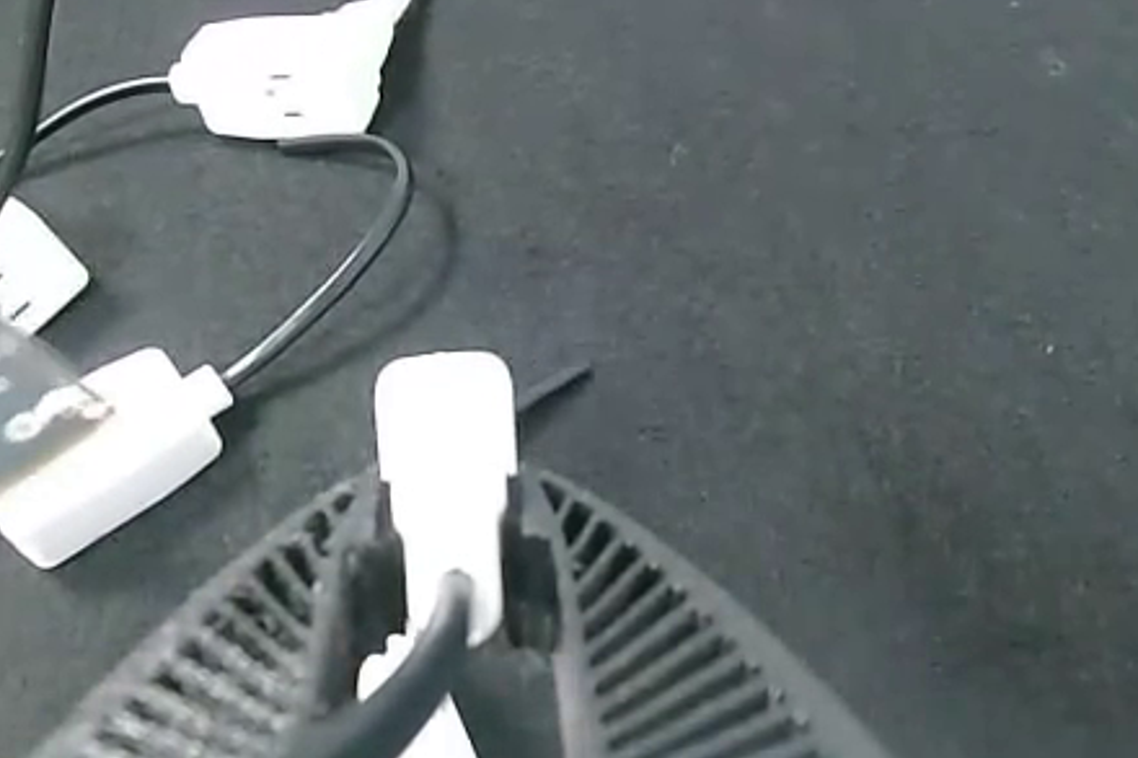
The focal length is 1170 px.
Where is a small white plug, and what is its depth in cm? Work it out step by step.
Position in the image: (159, 438)
Edge pixels: (4, 531), (210, 371)
Span in the image = √((210 - 4)² + (531 - 371)²) = 261 px
True span ≈ 5.4 cm
Distance from the camera = focal length × true span / span in the image = 1170 × 5.4 / 261 = 24.2 cm
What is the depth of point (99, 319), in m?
0.302
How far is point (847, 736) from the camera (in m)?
0.090
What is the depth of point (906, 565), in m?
0.226
